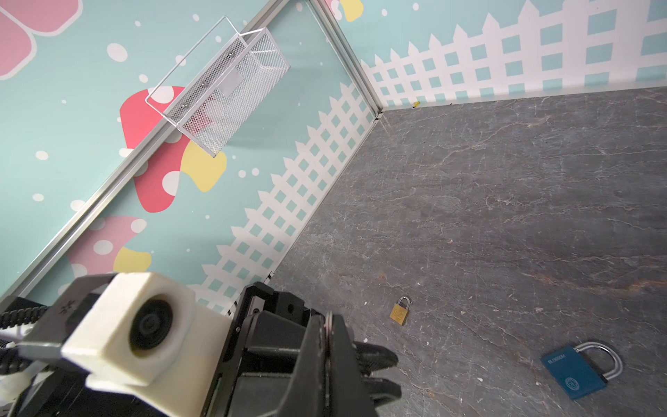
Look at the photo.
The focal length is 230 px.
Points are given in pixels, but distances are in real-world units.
**how far between the spot at (357, 306) and the spot at (443, 307)
Reply in plain English.**
The spot at (443, 307) lies at a distance from the spot at (357, 306) of about 15.7 cm.

**Which is further into the scene, the spot at (292, 279) or the spot at (243, 281)? Reply in plain English.**
Looking at the spot at (292, 279) and the spot at (243, 281), the one further back is the spot at (243, 281).

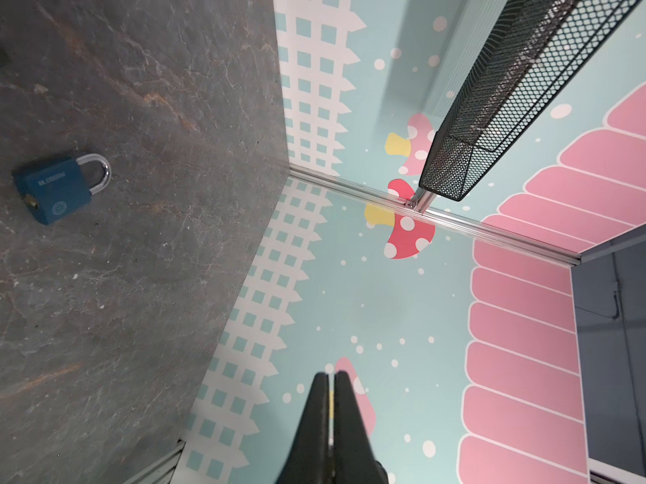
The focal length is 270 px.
**how far between the spot at (490, 448) and the spot at (468, 286)
Reply in plain English.**
The spot at (468, 286) lies at a distance from the spot at (490, 448) of about 36.9 cm.

**Which is further into the scene, the spot at (80, 341) or the spot at (406, 252)? Reply in plain English.**
Looking at the spot at (80, 341) and the spot at (406, 252), the one further back is the spot at (406, 252).

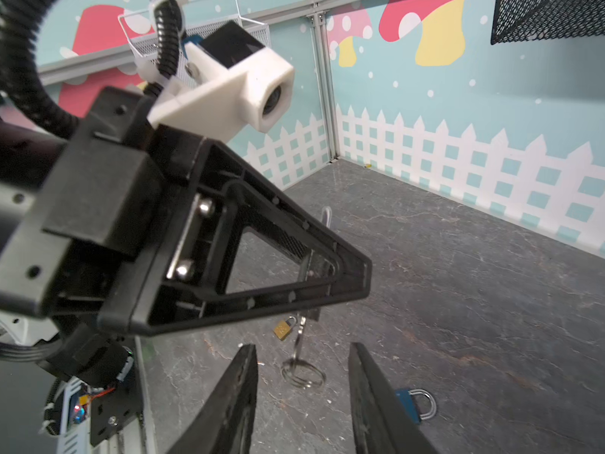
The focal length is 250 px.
**how far between the spot at (121, 73) and the spot at (291, 411)
Reply in plain English.**
The spot at (291, 411) lies at a distance from the spot at (121, 73) of about 67.6 cm.

**Which is further into the scene, the spot at (26, 104) or the spot at (121, 73)? Reply in plain English.**
Looking at the spot at (26, 104) and the spot at (121, 73), the one further back is the spot at (121, 73).

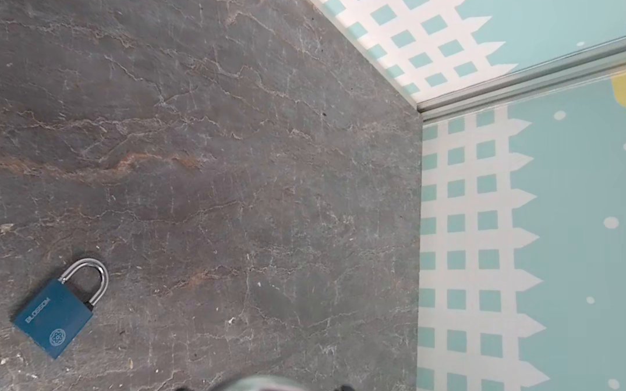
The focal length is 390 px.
**how far between the spot at (333, 289) and the spot at (446, 6)
Reply in plain English.**
The spot at (446, 6) lies at a distance from the spot at (333, 289) of about 41.0 cm.

**Which is further into the scene, the spot at (600, 172) or the spot at (190, 100)? Reply in plain English.**
Looking at the spot at (600, 172) and the spot at (190, 100), the one further back is the spot at (600, 172).

